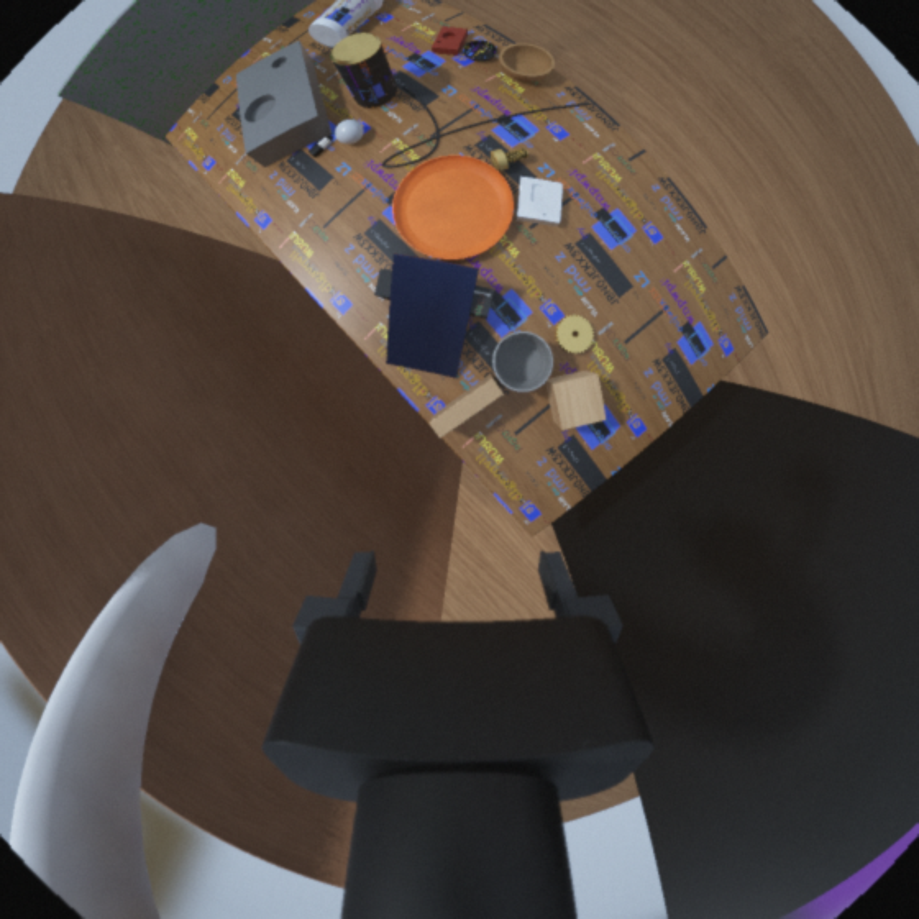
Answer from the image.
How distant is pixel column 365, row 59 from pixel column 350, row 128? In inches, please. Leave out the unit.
4.3
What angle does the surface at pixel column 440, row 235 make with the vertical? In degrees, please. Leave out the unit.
90
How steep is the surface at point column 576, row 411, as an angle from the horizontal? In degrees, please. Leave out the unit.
0
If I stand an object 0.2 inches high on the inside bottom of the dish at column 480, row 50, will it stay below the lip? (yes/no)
Yes
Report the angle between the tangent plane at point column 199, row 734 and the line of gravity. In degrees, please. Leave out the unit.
0
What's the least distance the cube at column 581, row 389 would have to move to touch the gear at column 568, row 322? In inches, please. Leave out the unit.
1.0
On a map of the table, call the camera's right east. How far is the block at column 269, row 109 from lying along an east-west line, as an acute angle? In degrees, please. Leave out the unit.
74
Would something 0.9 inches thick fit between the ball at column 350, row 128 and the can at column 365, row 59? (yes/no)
Yes
